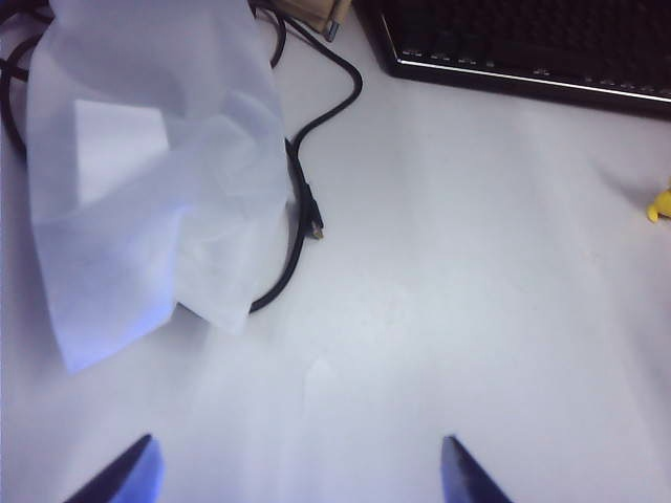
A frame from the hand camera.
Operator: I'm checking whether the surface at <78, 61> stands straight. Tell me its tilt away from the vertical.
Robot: 55 degrees
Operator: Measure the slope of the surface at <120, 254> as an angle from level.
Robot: 25 degrees
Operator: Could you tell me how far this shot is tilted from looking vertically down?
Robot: 41 degrees
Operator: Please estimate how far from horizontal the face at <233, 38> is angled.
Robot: 23 degrees
